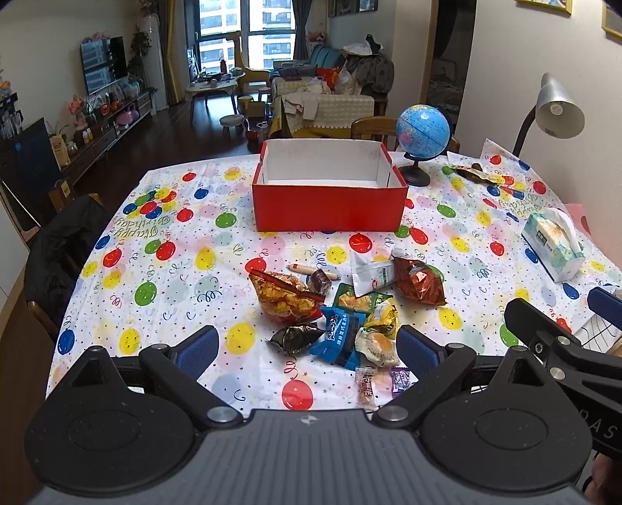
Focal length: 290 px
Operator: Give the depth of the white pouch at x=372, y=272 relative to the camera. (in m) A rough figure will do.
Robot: 0.43 metres
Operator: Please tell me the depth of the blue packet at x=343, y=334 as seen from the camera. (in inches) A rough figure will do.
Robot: 14 inches
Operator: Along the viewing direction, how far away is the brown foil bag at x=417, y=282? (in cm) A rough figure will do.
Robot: 39 centimetres
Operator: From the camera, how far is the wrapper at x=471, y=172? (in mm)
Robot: 709 millimetres
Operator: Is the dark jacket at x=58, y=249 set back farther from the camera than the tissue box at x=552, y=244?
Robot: yes
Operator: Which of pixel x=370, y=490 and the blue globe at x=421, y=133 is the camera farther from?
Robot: the blue globe at x=421, y=133
